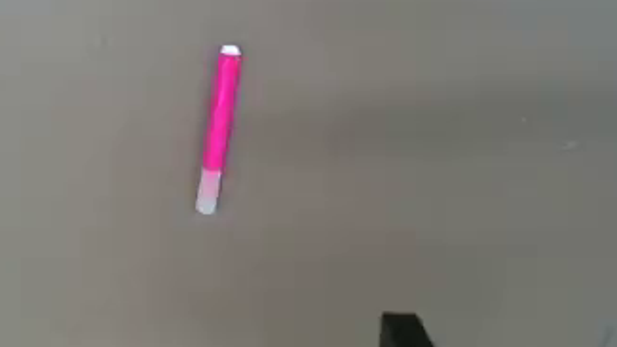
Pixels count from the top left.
lateral/vertical alignment correction for the pink marker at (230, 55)
(in millimetres) A rough figure will do. Answer in a sentence. Shift 19 mm right and 23 mm up.
